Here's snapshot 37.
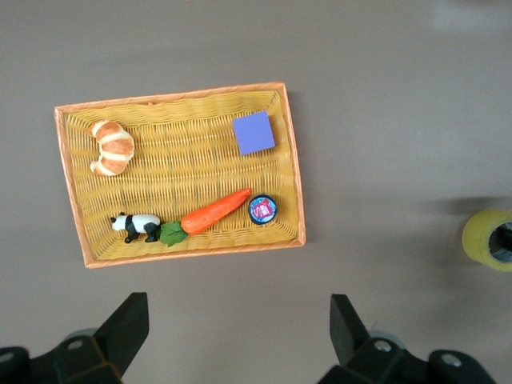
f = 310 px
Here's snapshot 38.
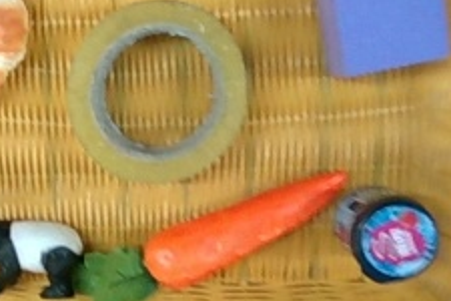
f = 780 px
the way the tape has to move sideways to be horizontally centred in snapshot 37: left.
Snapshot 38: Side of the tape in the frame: left.
